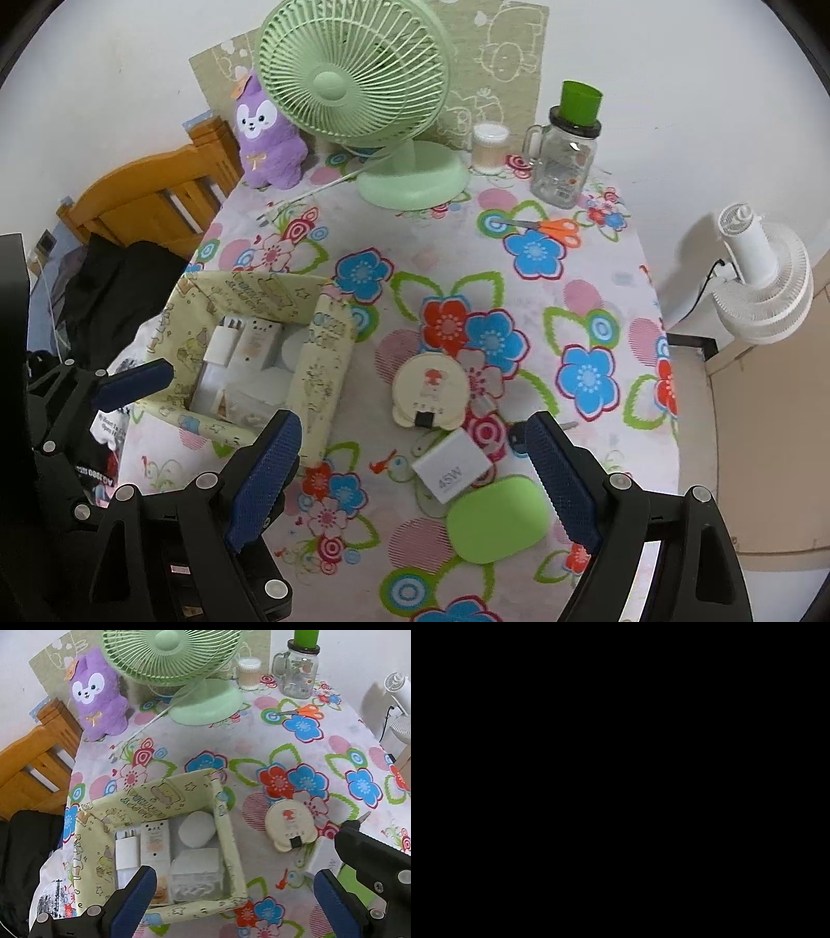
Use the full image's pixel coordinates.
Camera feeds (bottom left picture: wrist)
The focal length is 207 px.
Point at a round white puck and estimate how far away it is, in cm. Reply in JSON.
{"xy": [197, 829], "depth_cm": 28.0}
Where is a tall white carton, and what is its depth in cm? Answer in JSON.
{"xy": [155, 845], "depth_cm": 27.0}
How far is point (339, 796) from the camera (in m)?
0.32
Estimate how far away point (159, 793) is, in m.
0.24
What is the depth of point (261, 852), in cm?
28.9
